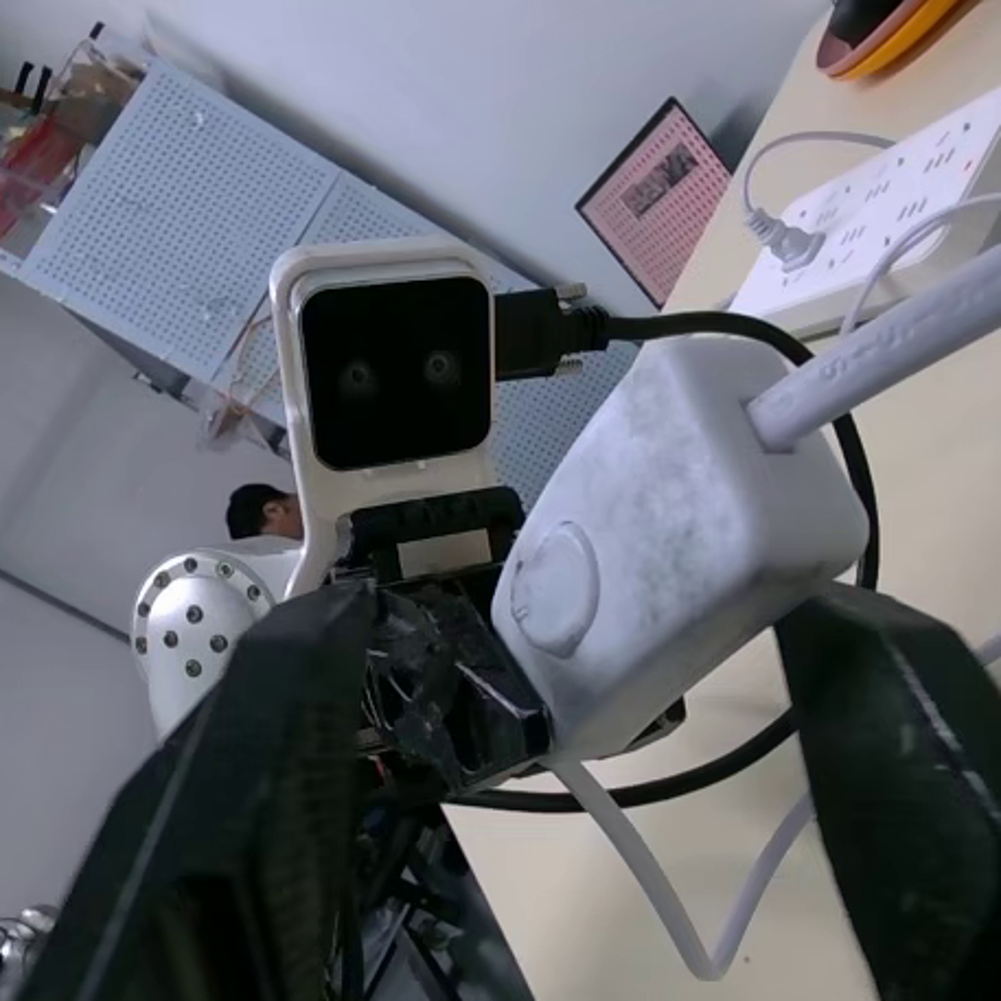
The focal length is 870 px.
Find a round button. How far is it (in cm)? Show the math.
Location: (559, 588)
Endpoints: (541, 648), (572, 525)
Size in pixels = sqrt((572 - 541)^2 + (648 - 525)^2) = 127 px
True size ≈ 1.5 cm
Distance from the camera = focal length * true size / size in pixels = 870 * 1.5 / 127 = 10.3 cm
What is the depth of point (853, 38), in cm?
59.2
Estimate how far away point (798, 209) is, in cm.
52.8
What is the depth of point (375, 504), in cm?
19.3
